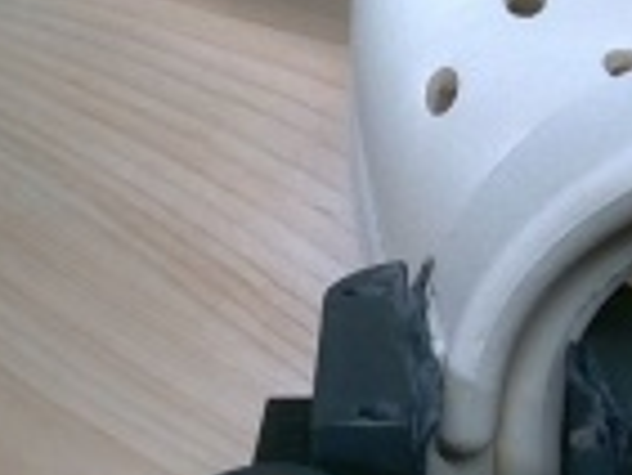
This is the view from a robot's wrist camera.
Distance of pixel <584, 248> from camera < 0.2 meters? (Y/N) Y.
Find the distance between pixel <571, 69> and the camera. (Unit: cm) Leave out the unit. 11.5
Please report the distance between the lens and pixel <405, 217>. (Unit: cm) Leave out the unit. 12.8
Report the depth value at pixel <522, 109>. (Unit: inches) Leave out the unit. 4.4
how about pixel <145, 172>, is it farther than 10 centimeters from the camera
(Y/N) Y.
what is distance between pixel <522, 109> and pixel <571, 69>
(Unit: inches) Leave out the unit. 0.3
